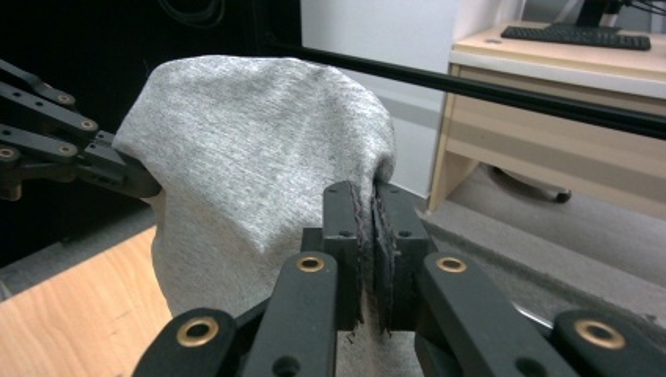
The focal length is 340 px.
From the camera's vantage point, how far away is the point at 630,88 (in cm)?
90.6

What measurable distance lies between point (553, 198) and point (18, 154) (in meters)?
1.90

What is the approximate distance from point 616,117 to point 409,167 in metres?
0.85

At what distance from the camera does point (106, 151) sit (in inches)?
7.27

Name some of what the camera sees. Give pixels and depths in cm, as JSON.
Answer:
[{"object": "cloth", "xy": [259, 181], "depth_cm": 15.6}]

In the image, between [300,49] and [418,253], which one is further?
[300,49]

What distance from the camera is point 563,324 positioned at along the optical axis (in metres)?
0.06

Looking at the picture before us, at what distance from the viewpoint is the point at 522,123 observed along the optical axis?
3.805 feet

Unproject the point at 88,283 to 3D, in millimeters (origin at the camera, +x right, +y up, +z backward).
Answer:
(-360, -141, -500)

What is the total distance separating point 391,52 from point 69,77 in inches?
43.23

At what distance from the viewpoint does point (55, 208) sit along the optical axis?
1.24m

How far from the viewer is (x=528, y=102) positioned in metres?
0.81

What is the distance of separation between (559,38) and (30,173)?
4.667 feet

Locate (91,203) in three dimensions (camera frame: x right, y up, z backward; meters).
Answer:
(-0.943, -0.060, -1.329)

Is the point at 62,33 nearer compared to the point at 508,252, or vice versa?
the point at 62,33

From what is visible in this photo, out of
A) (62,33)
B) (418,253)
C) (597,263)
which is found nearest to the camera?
(418,253)

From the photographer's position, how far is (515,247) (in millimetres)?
1365

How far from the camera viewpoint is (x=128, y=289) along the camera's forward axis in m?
0.49
